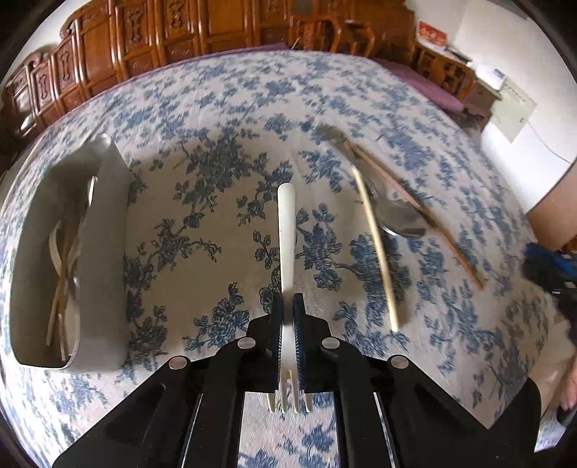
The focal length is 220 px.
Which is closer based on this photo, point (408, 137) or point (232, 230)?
point (232, 230)

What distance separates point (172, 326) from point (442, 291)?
0.675 ft

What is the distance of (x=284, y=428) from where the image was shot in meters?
0.101

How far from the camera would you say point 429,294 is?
146 mm

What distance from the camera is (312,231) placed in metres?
0.165

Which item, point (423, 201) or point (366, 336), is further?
point (423, 201)

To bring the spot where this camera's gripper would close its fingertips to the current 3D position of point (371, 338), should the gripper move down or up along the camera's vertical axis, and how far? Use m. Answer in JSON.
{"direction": "down", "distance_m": 0.027}

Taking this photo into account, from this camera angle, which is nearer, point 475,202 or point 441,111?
point 475,202

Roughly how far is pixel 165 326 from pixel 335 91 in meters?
0.379

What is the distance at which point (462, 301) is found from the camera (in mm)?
144

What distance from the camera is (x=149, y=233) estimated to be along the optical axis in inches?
6.13

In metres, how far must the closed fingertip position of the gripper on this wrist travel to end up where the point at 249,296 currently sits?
0.027

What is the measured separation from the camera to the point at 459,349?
12.5 cm

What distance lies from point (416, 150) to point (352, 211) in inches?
6.18

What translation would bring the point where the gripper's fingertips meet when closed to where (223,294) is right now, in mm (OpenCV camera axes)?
(-42, -2, 9)

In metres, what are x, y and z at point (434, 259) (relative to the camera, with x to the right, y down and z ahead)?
(0.126, 0.012, 0.161)

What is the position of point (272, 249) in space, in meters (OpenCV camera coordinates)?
(-0.011, 0.003, 0.156)

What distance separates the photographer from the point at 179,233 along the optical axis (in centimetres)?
15.7

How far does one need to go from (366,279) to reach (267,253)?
7.2 centimetres

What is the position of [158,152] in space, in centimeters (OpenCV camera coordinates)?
(-14.5, -10.4, 20.2)

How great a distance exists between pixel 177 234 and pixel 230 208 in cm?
4.8

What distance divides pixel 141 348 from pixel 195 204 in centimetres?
12.1

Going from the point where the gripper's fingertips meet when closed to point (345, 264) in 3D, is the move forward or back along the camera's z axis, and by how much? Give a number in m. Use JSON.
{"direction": "forward", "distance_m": 0.024}

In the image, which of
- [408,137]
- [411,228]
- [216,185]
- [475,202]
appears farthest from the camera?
[408,137]

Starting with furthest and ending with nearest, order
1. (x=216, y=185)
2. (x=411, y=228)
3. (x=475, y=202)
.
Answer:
(x=475, y=202)
(x=216, y=185)
(x=411, y=228)

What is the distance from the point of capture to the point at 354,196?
0.184 metres

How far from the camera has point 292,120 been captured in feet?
0.772
